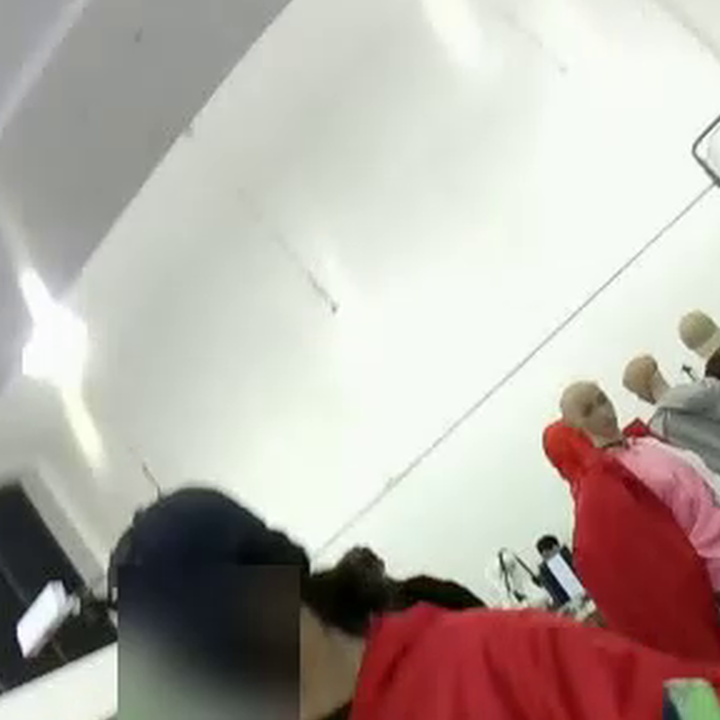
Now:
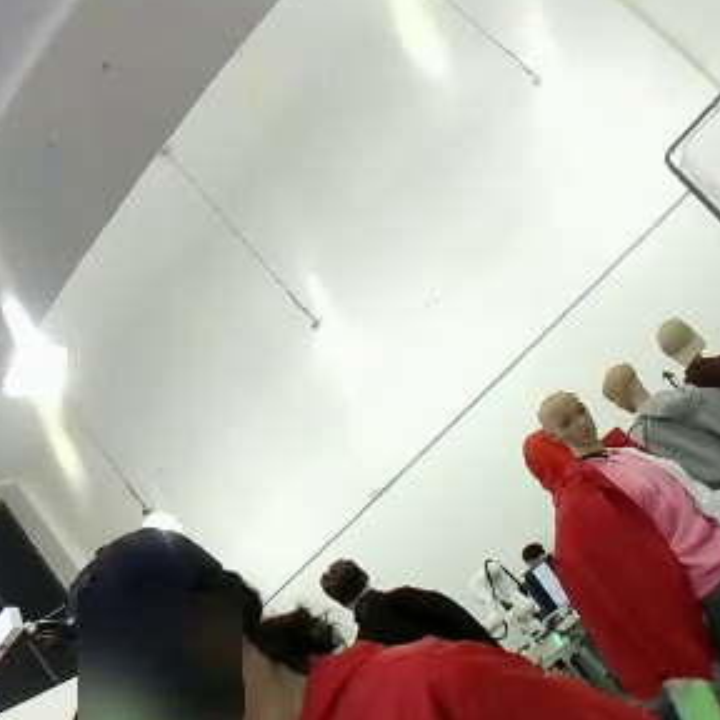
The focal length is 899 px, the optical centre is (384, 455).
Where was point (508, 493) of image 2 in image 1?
[525, 483]
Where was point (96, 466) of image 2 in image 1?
[113, 446]
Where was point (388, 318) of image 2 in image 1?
[409, 305]
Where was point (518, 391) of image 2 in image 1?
[539, 379]
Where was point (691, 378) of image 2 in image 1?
[711, 371]
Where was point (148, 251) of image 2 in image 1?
[169, 233]
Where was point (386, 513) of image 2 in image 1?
[402, 500]
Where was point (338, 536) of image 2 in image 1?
[354, 522]
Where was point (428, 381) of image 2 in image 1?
[448, 369]
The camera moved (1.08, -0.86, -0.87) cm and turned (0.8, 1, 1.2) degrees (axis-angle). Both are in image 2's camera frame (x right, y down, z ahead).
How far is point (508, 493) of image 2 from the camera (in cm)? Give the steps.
In image 1: (525, 483)
Lens distortion: small
Without the rotation = (525, 483) rotated by (-0.8, -1, -1.2) degrees = (510, 493)
Disparity in x = 510 - 508 = 2 px, too small to triangulate
Depth ≈ 635.1 cm
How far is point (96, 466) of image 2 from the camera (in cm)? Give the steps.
In image 1: (113, 446)
Lens distortion: too large to triangulate
Depth ≈ 742.5 cm
